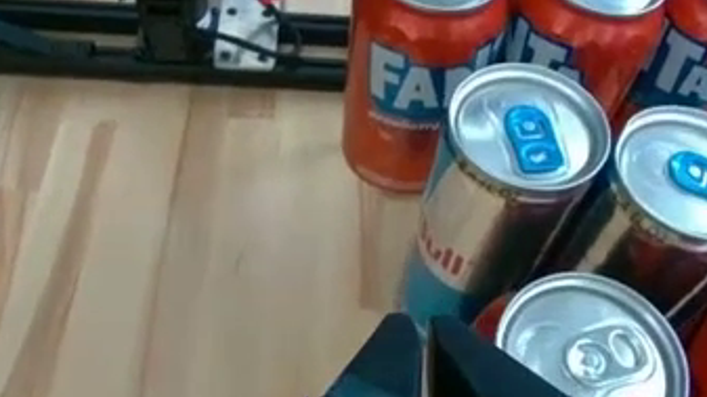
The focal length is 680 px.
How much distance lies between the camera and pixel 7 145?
536mm

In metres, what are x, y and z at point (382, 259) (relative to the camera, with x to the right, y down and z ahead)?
(0.022, 0.045, 0.502)

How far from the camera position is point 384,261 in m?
0.50

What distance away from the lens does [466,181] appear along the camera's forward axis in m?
0.21

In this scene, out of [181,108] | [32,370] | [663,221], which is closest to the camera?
[663,221]

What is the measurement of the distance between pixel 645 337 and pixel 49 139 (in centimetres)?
48.6

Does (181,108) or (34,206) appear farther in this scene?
(181,108)

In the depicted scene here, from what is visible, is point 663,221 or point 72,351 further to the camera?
point 72,351

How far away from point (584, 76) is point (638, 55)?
0.075 ft

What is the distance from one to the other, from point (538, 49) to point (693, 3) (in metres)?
0.07

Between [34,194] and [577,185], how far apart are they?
0.43m

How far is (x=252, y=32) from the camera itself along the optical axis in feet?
1.93

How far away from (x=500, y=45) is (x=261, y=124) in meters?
0.31

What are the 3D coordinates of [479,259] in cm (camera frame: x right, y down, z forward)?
(4.4, 2.1, 23.8)

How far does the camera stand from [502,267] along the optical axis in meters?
0.24

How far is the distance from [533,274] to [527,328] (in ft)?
0.22

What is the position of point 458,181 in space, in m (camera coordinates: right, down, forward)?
(0.034, -0.005, 0.217)

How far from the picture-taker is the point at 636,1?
0.27 meters

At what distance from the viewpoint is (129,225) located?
1.654ft

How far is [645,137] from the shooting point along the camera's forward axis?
0.22 metres

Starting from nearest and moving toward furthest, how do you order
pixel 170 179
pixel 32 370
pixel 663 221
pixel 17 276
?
pixel 663 221, pixel 32 370, pixel 17 276, pixel 170 179

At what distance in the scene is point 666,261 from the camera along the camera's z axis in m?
0.21

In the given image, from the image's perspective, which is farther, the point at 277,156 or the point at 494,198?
the point at 277,156
